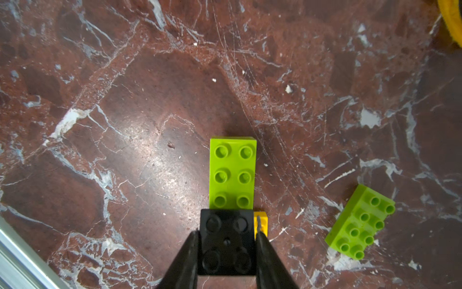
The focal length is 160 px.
Give the fingertip-relative position of the long lime-green brick @ 232,173, gripper frame. (Unit: mm)
Answer:
right by 3mm / up by 22mm / forward by 28mm
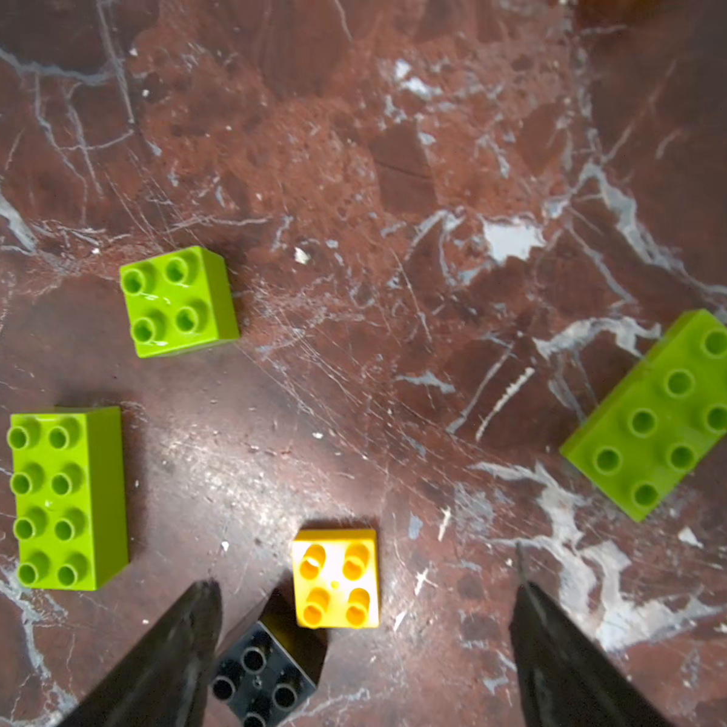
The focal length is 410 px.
Give the fingertip-relative position of the black brick @ 263,683, gripper frame. (Unit: mm)
Answer:
left by 37mm / down by 77mm / forward by 22mm
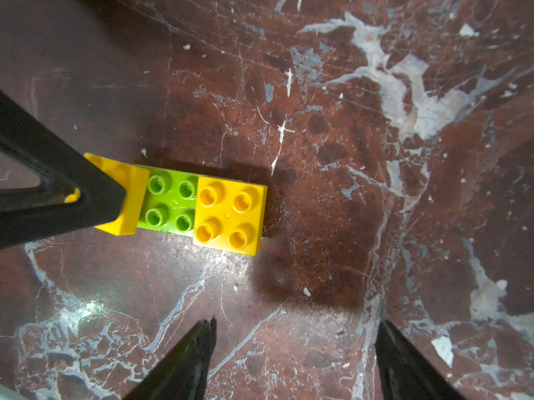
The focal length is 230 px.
Give the fingertip-relative position of the lime-green brick @ 171,204, gripper frame. (Unit: mm)
Answer:
left by 62mm / up by 35mm / forward by 38mm
